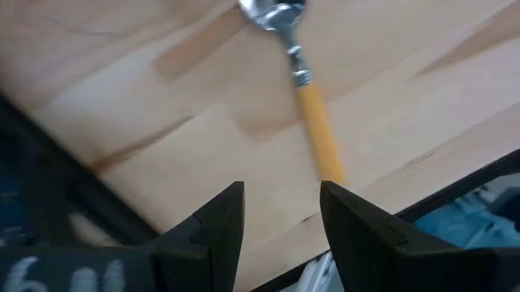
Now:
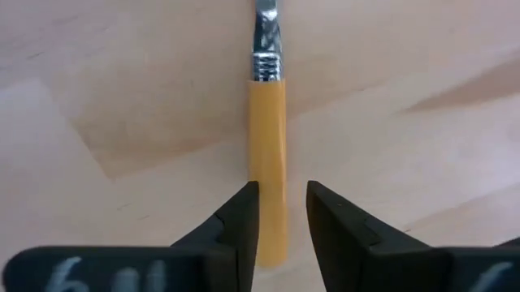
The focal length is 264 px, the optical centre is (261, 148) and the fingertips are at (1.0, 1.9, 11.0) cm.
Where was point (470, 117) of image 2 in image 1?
[461, 69]
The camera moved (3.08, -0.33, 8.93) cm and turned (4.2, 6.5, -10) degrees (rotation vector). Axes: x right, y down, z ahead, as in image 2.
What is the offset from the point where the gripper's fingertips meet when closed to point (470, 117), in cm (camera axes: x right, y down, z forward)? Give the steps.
Match in image 1: (461, 69)
Lens distortion: small
Without the rotation = (461, 69) rotated by (-4.2, -6.5, 10) degrees = (423, 125)
Disparity in x = 423 - 470 = -47 px
Pixels from centre = 423 - 261 = 162 px
Depth = (focal length * move right - pixels from centre * move ahead) / disparity = (264 * 3.08 - 162 * 8.93) / (-47) = (813.12 - 1446.66) / (-47) = -633.54 / (-47) = 13.5 cm
Right of the camera = (x - centre x) * depth / focal length = (470 - 261) * 13.5 / 264 = 10.7 cm
Down from the camera = (y - centre y) * depth / focal length = (117 - 148) * 13.5 / 264 = -1.6 cm
From the fingertips = (right, down, depth) - fingertips = (10.7, -1.6, 13.5) - (1.0, 1.9, 11.0) = (9.7, -3.5, 2.5) cm
Between the fingers? no
